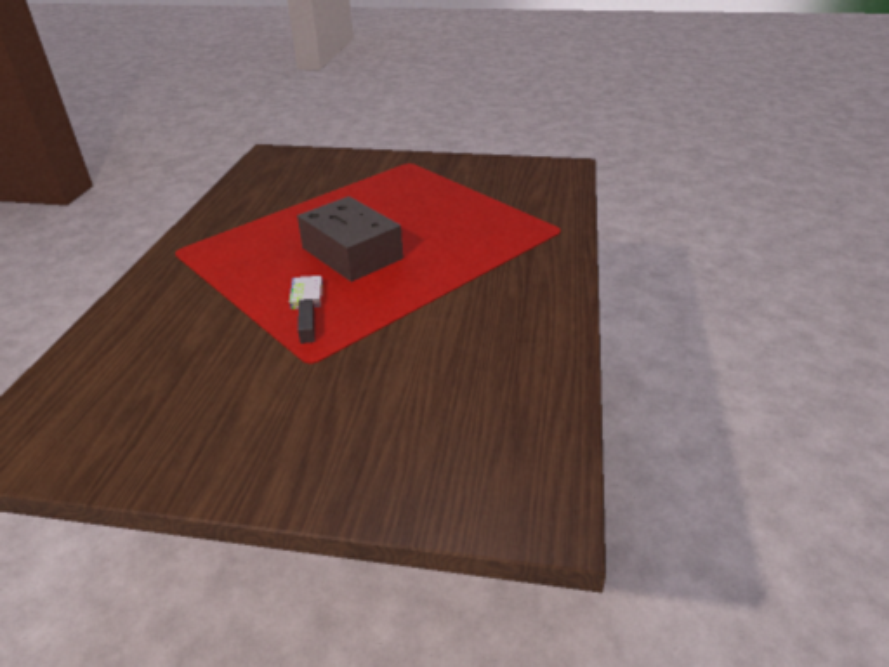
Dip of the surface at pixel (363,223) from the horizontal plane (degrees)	1 degree
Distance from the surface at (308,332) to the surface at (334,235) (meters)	0.160 m
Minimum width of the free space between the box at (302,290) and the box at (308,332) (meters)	0.009 m
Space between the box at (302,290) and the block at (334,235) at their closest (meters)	0.029 m
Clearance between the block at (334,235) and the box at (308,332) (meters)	0.074 m
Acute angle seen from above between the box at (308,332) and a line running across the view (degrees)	82 degrees
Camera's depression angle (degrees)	37 degrees
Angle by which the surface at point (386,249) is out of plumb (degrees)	0 degrees
